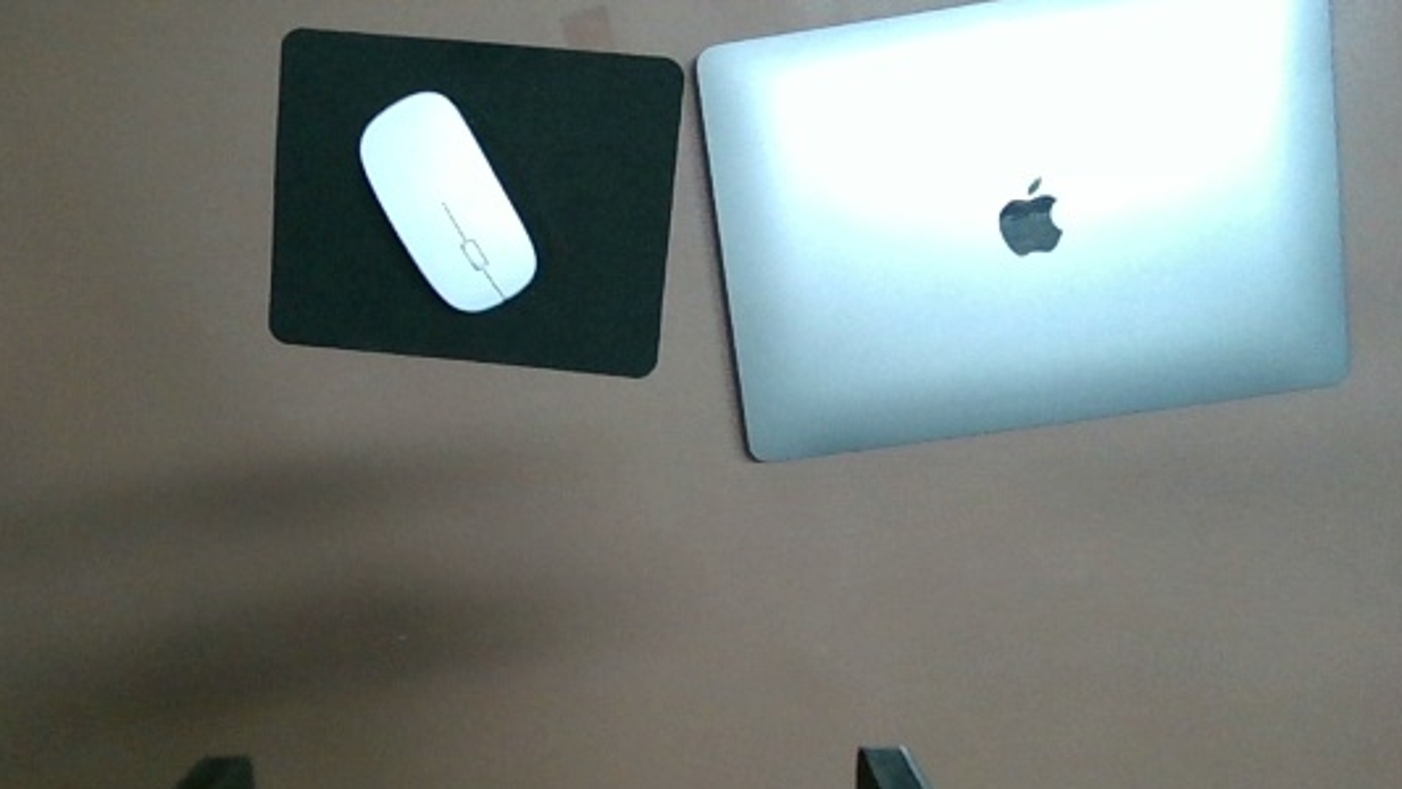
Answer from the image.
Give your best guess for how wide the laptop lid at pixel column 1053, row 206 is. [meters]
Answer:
0.209 meters.
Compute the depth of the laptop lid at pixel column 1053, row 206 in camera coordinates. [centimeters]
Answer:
50.3 centimeters.
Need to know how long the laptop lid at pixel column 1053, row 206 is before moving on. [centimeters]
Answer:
30.1 centimeters.
